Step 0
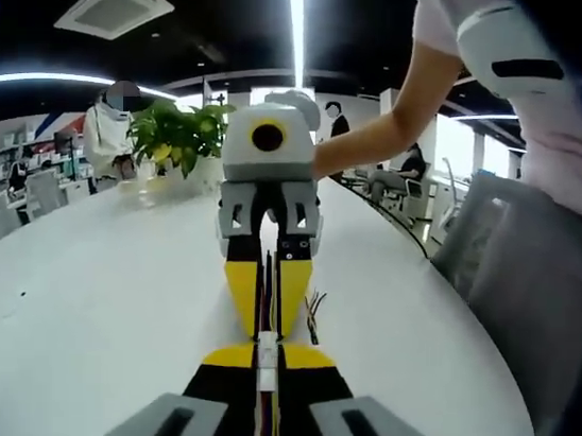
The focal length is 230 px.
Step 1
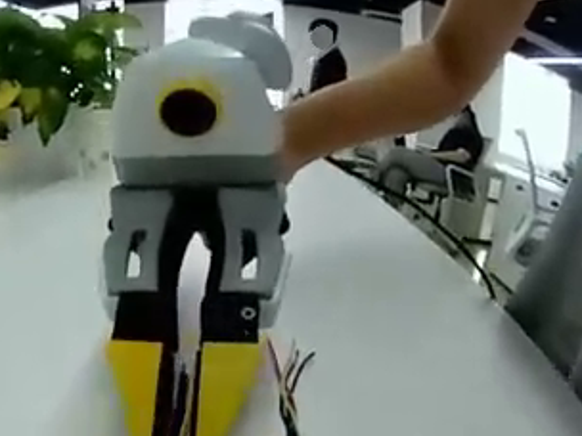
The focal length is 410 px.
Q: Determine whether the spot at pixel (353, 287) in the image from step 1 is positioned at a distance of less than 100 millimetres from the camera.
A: No
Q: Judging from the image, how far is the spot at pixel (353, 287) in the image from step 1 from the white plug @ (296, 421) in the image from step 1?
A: About 163 millimetres
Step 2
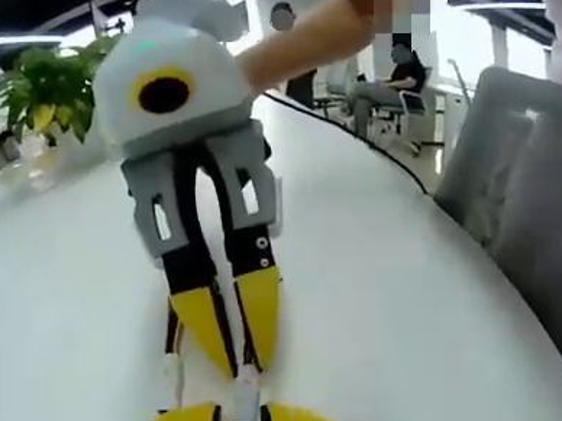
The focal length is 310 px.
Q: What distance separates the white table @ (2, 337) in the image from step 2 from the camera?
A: About 157 millimetres
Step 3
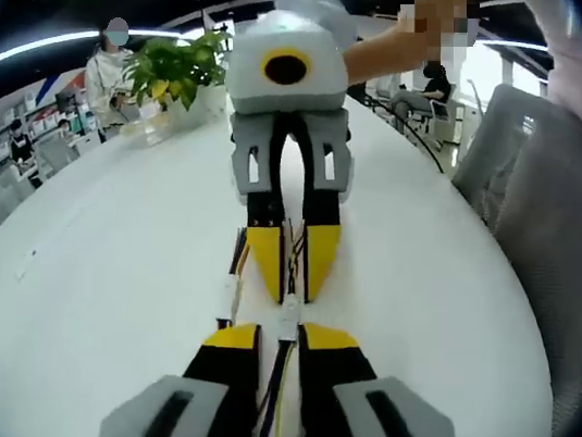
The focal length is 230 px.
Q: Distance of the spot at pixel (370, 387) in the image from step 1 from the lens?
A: About 195 millimetres
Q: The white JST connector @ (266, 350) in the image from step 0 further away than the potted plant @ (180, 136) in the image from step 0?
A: No
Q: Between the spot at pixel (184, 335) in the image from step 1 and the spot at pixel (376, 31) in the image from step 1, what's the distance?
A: About 5891 millimetres
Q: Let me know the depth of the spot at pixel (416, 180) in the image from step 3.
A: About 273 millimetres
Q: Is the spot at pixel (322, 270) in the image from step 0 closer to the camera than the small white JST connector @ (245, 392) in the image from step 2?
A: No
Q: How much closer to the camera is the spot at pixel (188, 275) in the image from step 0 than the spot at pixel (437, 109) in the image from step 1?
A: 88 millimetres
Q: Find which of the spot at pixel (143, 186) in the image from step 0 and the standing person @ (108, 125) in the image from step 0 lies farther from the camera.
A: The standing person @ (108, 125) in the image from step 0
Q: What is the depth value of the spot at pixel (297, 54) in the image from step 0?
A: About 3230 millimetres
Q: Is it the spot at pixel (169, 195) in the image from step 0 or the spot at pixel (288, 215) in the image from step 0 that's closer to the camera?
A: The spot at pixel (288, 215) in the image from step 0
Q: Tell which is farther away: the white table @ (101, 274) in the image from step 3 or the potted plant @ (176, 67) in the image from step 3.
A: The potted plant
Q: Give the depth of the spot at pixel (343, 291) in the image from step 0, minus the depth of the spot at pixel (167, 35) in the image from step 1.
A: -4808 millimetres
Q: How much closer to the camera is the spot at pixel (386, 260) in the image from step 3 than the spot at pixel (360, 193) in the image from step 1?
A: 523 millimetres
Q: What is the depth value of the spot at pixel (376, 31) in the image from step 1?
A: About 5252 millimetres
